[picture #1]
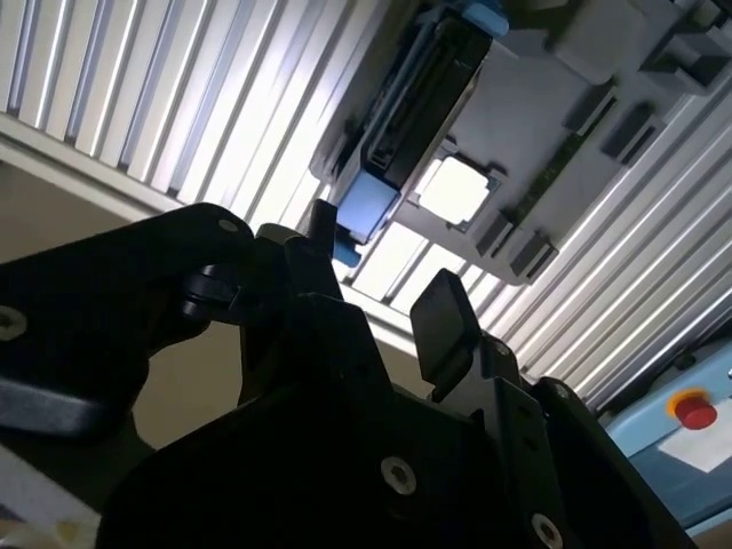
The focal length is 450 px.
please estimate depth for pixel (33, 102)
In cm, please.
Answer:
32.4 cm.
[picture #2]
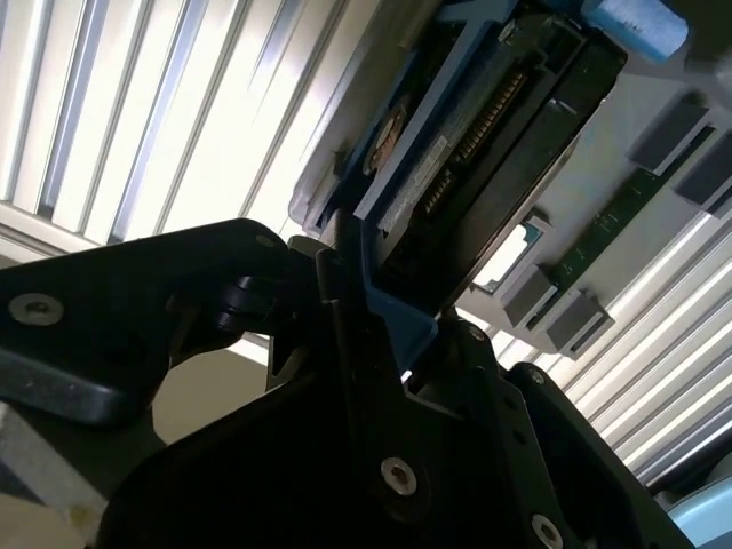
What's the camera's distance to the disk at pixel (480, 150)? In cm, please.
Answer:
10.0 cm.
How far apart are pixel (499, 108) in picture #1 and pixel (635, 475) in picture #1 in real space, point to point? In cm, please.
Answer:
28.0 cm.
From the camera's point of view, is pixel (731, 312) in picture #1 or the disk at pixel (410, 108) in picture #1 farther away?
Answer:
Pixel (731, 312) in picture #1.
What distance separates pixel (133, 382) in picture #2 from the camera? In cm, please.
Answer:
6.4 cm.
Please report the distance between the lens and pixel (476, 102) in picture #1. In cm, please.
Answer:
31.8 cm.
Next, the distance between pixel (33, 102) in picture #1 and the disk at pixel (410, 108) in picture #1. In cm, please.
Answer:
30.1 cm.
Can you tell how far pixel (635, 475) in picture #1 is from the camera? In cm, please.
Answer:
9.4 cm.
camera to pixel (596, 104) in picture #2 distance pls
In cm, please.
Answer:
9.0 cm.
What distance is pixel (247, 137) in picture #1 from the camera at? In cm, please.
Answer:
33.6 cm.
